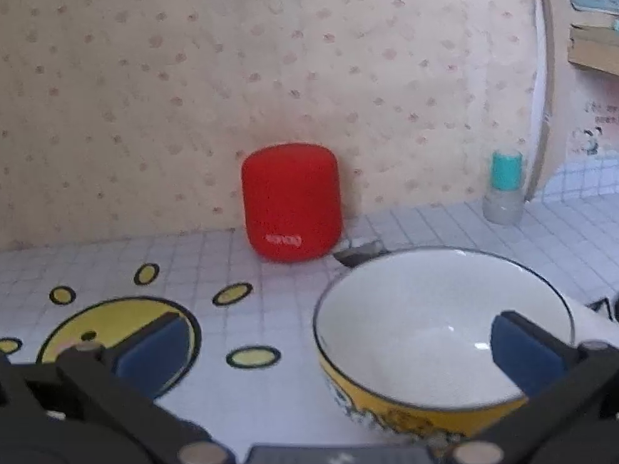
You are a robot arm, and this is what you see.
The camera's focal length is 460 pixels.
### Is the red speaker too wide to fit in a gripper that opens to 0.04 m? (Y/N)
Y.

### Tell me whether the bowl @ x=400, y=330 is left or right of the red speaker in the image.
Right.

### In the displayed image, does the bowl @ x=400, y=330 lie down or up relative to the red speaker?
Down.

